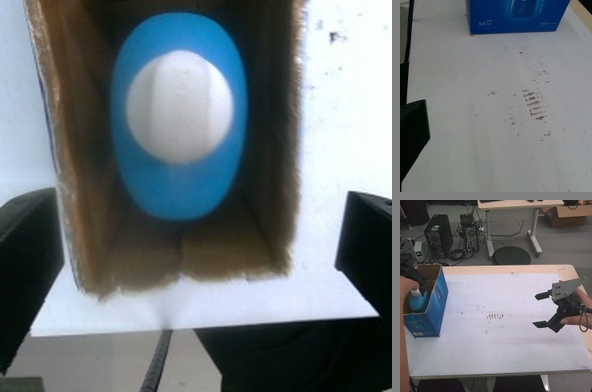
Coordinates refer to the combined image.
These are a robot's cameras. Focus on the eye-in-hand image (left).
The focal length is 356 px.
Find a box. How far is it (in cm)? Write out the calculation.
Position in the image: (273, 139)
Opposite edges: (52, 147), (296, 147)
Size in the image = 296 - 52 = 244 px
True size ≈ 9.8 cm
Depth = focal length × true size / size in the image = 356 × 9.8 / 244 = 14.3 cm
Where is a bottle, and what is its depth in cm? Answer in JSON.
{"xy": [178, 115], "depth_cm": 10.2}
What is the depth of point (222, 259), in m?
0.168
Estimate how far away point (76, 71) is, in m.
0.166
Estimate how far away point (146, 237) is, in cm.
20.0
